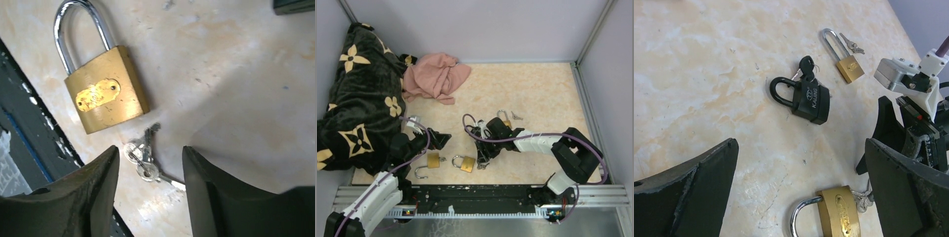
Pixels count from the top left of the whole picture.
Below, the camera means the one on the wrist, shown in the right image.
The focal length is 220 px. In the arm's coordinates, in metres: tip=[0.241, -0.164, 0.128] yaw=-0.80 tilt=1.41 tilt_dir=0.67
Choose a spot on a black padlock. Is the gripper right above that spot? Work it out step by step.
Black padlock: pixel (811, 101)
Where the gripper would land: (744, 178)
Gap right in the picture ≈ 0.071 m
Gap up in the picture ≈ 0.109 m
Picture right, in the arm's axes = (cos(yaw), sin(yaw)) = (cos(-0.80), sin(-0.80)) = (0.697, -0.717)
Picture up, in the arm's axes = (-sin(yaw), cos(yaw)) = (0.717, 0.697)
Move = gap right · picture right + gap up · picture up = 0.071 · (0.697, -0.717) + 0.109 · (0.717, 0.697) = (0.128, 0.025) m
Target = tip + move = (0.241, -0.164) + (0.128, 0.025) = (0.369, -0.139) m
Length of the move = √(0.128² + 0.025²) = 0.130 m
Lined up (within 0.02 m)? 0.130 ≥ 0.02, so no
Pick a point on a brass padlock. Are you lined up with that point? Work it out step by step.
Brass padlock: pixel (840, 219)
Where the gripper would land: (744, 178)
Gap right in the picture ≈ 0.121 m
Gap up in the picture ≈ -0.036 m
Picture right, in the arm's axes = (cos(yaw), sin(yaw)) = (cos(-0.80), sin(-0.80)) = (0.697, -0.717)
Picture up, in the arm's axes = (-sin(yaw), cos(yaw)) = (0.717, 0.697)
Move = gap right · picture right + gap up · picture up = 0.121 · (0.697, -0.717) + (-0.036) · (0.717, 0.697) = (0.059, -0.112) m
Target = tip + move = (0.241, -0.164) + (0.059, -0.112) = (0.300, -0.276) m
Length of the move = √(0.059² + (-0.112)²) = 0.127 m
Lined up (within 0.02 m)? 0.127 ≥ 0.02, so no
